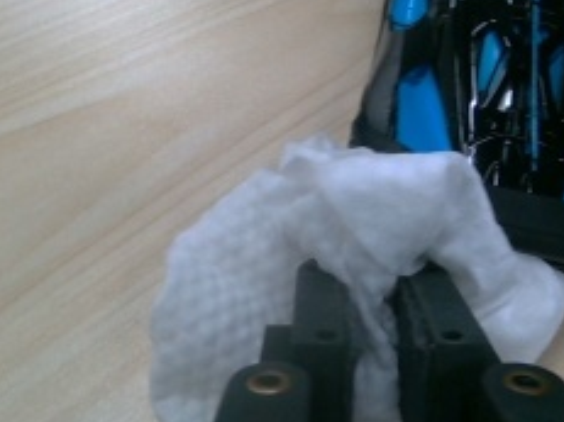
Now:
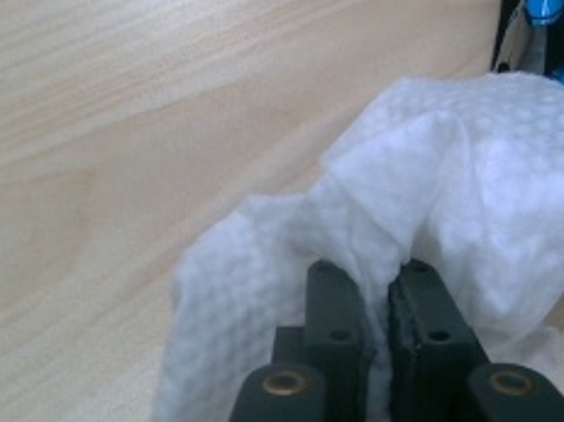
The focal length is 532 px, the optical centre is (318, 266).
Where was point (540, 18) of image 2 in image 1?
[402, 23]
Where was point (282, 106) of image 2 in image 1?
[162, 118]
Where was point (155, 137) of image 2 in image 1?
[29, 154]
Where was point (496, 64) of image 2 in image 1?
[373, 68]
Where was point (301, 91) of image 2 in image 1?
[183, 103]
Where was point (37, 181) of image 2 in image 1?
out of view
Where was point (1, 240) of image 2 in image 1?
out of view
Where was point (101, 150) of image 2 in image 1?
out of view
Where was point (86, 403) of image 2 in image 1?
out of view
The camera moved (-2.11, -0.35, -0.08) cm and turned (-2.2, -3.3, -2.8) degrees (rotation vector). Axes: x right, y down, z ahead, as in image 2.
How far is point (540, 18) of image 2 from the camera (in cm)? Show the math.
Same point in image 1: (402, 23)
Lens distortion: small
Without the rotation = (402, 23) rotated by (2.2, 3.3, 2.8) degrees = (448, 0)
Shift in x = 448 - 540 = -92 px
Pixels from centre = 448 - 318 = 130 px
Depth = (focal length × move right - pixels from centre × move ahead) / shift = (532 × (-2.11) - 130 × (-0.08)) / (-92) = (-1122.52 - (-10.4)) / (-92) = -1112.12 / (-92) = 12.1 cm
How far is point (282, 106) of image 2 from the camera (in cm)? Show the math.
Same point in image 1: (162, 118)
Lens distortion: small
Without the rotation = (162, 118) rotated by (2.2, 3.3, 2.8) degrees = (201, 91)
Shift in x = 201 - 282 = -81 px
Pixels from centre = 201 - 318 = -117 px
Depth = (focal length × move right - pixels from centre × move ahead) / shift = (532 × (-2.11) - (-117) × (-0.08)) / (-81) = (-1122.52 - 9.36) / (-81) = -1131.88 / (-81) = 14.0 cm
